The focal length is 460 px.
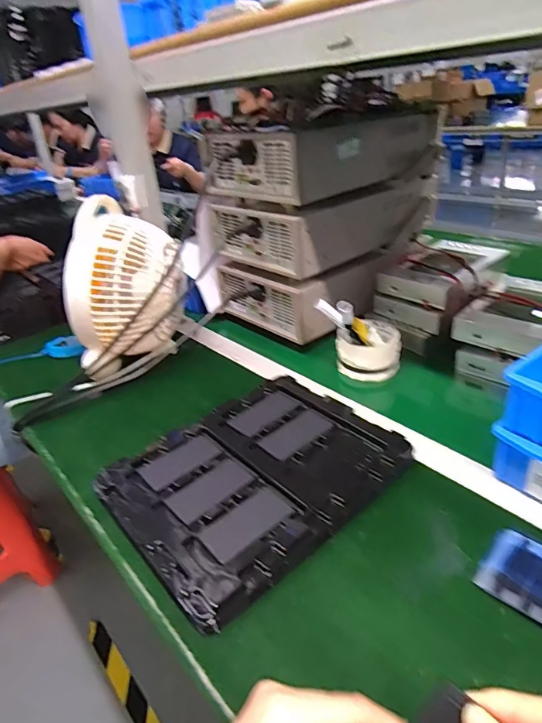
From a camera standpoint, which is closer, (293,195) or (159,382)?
(293,195)

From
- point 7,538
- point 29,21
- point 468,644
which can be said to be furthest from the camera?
point 29,21

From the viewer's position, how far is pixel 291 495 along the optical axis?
0.459 m

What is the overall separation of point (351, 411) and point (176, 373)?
30.3 cm

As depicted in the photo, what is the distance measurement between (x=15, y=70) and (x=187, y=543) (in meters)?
1.672

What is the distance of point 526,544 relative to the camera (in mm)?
405

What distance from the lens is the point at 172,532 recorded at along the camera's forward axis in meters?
0.425

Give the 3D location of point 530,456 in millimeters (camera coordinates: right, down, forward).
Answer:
(243, 89, 432)

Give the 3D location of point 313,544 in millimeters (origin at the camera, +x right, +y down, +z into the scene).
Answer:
(39, 165, 418)

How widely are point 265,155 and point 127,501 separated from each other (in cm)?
48.7

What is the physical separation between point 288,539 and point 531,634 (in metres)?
0.193

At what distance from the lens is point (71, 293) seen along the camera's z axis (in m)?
0.642

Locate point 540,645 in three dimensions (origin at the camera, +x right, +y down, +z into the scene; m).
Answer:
(0.194, 0.204, 0.333)

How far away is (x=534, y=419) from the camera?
421 millimetres

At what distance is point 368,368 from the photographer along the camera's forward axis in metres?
0.648

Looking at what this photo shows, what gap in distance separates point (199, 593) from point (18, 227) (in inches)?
45.24

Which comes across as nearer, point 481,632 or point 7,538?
point 481,632

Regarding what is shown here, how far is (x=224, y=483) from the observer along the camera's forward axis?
1.561 ft

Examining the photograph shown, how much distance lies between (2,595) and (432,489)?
124.8cm

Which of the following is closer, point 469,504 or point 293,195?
point 469,504

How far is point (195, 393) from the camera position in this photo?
72.3cm

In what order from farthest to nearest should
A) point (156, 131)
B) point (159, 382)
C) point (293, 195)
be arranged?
point (156, 131)
point (159, 382)
point (293, 195)

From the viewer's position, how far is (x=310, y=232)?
666 millimetres
